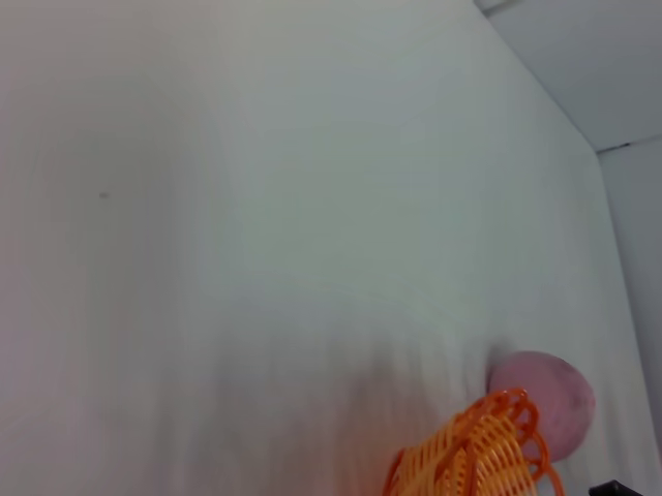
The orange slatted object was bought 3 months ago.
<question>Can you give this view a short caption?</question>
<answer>Orange basket and pink object on white</answer>
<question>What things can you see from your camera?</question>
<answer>I can see an orange slatted basket-like object, a pink rounded object, a pale surface and a bit of something dark at the corner.</answer>
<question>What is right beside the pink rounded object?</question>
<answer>An orange basket-like object is right next to it.</answer>
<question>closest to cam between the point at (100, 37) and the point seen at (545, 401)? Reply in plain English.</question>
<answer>The closer one is the point at (100, 37).</answer>
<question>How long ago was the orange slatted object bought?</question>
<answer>3 months ago</answer>
